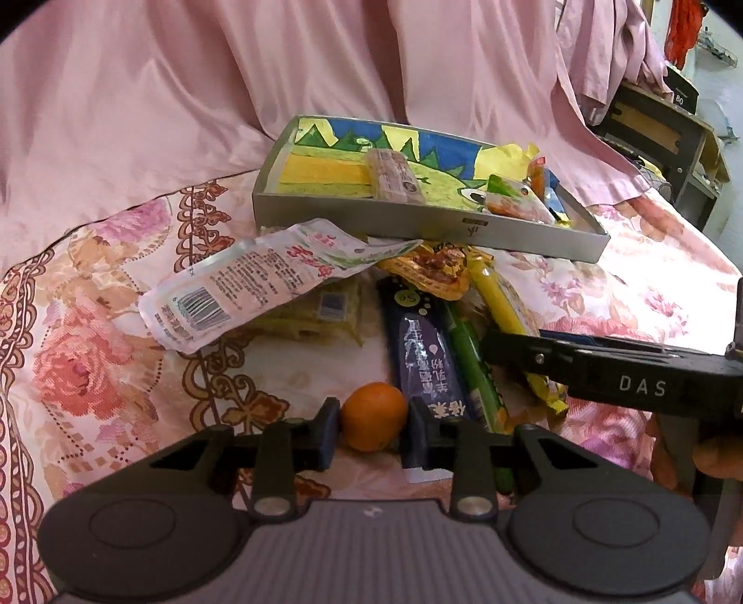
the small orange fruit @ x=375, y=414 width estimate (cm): 3.2
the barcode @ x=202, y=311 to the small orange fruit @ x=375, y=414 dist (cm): 10.4
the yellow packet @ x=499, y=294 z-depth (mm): 193
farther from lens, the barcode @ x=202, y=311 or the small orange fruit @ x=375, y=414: barcode
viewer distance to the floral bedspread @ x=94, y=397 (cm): 13.8
